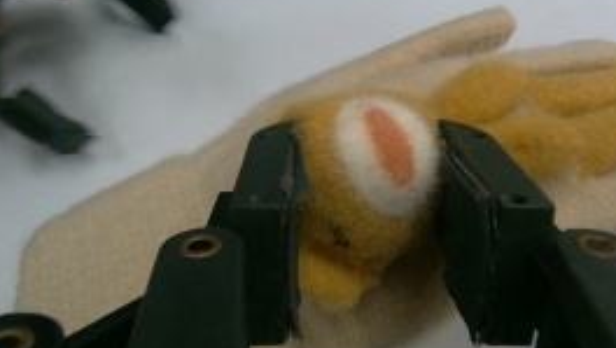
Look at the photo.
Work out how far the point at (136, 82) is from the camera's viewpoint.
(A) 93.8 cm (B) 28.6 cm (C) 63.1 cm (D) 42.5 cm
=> (B)
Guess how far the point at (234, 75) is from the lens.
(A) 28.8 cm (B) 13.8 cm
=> (A)
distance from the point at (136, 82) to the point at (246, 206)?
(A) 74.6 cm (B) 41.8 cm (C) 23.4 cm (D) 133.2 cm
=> (C)
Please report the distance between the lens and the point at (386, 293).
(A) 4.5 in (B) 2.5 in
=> (A)
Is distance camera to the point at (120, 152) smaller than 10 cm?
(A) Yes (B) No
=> (B)
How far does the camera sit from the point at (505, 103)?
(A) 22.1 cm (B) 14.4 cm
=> (B)
